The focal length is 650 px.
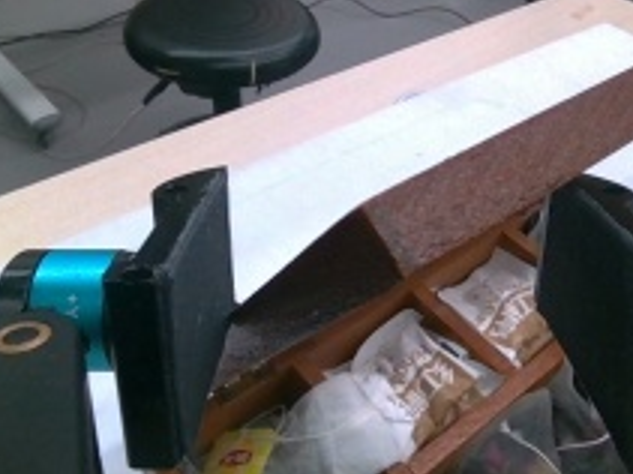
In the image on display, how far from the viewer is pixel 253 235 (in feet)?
1.225

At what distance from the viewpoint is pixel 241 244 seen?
1.208ft

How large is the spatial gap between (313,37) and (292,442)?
35.12 inches

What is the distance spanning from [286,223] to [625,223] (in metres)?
0.301

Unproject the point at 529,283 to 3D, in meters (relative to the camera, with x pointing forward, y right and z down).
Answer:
(0.293, 0.096, 0.021)

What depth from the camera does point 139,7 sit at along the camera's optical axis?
1.043 metres

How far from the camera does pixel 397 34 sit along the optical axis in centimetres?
197.6

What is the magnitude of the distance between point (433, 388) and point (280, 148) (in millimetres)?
241

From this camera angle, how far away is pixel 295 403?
251 mm

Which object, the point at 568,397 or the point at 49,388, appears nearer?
the point at 49,388

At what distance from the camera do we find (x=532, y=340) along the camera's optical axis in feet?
0.890

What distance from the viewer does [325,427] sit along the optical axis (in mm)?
231

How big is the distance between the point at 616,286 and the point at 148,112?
5.300ft

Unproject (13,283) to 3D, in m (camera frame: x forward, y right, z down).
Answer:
(0.083, -0.038, 0.006)

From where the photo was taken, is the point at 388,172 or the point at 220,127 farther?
the point at 220,127

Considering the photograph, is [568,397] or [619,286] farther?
[568,397]

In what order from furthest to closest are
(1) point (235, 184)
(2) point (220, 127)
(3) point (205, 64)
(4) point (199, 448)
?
(3) point (205, 64), (2) point (220, 127), (1) point (235, 184), (4) point (199, 448)

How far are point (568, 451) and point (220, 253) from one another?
19.2 cm

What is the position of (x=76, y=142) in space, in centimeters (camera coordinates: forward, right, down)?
(150.5, -55.2, -21.8)

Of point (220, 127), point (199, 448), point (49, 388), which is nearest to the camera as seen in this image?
point (49, 388)

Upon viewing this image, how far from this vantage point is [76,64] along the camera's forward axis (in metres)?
1.737

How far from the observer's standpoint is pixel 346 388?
0.239m

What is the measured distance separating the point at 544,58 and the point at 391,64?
12.9cm
